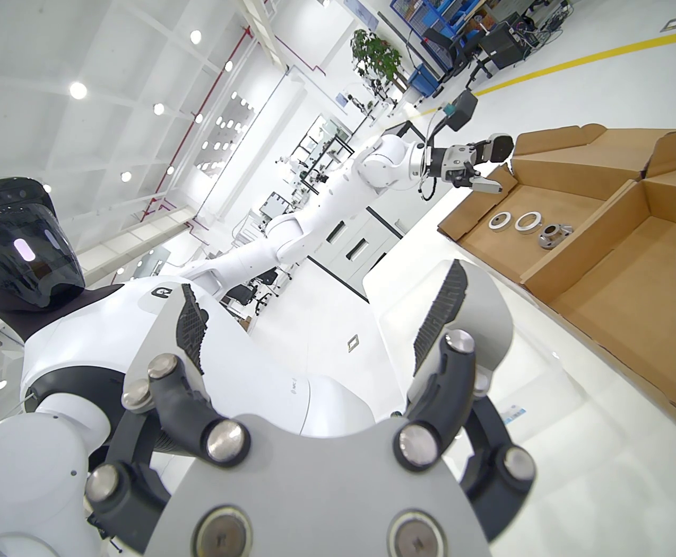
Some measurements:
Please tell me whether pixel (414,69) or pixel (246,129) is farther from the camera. Pixel (246,129).
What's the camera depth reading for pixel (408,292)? 0.72 m.
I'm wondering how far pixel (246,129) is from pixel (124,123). 2.34 m.
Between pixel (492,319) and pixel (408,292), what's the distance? 0.66 m.
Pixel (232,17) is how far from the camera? 4.25 m.
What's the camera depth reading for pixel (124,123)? 3.81 m.
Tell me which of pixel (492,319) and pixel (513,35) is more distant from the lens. Pixel (513,35).
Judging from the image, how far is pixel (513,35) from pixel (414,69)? 1.67 m.
